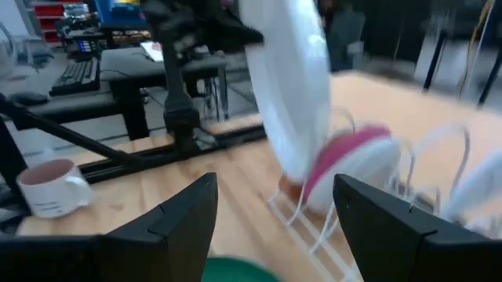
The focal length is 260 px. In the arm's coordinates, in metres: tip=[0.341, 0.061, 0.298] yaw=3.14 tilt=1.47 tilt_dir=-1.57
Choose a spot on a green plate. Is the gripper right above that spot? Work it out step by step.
Green plate: at (225, 269)
Where the gripper would land: below the picture
Gap right in the picture ≈ -0.065 m
Gap up in the picture ≈ 0.157 m
Picture right, in the arm's axes = (cos(yaw), sin(yaw)) = (cos(3.14), sin(3.14)) = (-1.000, 0.002)
Picture up, in the arm's axes = (-sin(yaw), cos(yaw)) = (-0.002, -1.000)
Move = gap right × picture right + gap up × picture up = -0.065 × (-1.000, 0.002) + 0.157 × (-0.002, -1.000) = (0.065, -0.157) m
New position = tip + move = (0.341, 0.061) + (0.065, -0.157) = (0.406, -0.096) m
Distance to move = √(0.065² + (-0.157)²) = 0.170 m
Lined up (within 0.02 m)? 0.170 ≥ 0.02, so no
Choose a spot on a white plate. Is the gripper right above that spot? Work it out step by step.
White plate: at (288, 61)
Where the gripper would land: below the picture
Gap right in the picture ≈ 0.027 m
Gap up in the picture ≈ 0.205 m
Picture right, in the arm's axes = (cos(yaw), sin(yaw)) = (cos(3.14), sin(3.14)) = (-1.000, 0.002)
Picture up, in the arm's axes = (-sin(yaw), cos(yaw)) = (-0.002, -1.000)
Move = gap right × picture right + gap up × picture up = 0.027 × (-1.000, 0.002) + 0.205 × (-0.002, -1.000) = (-0.027, -0.205) m
New position = tip + move = (0.341, 0.061) + (-0.027, -0.205) = (0.314, -0.144) m
Distance to move = √((-0.027)² + (-0.205)²) = 0.207 m
Lined up (within 0.02 m)? 0.207 ≥ 0.02, so no
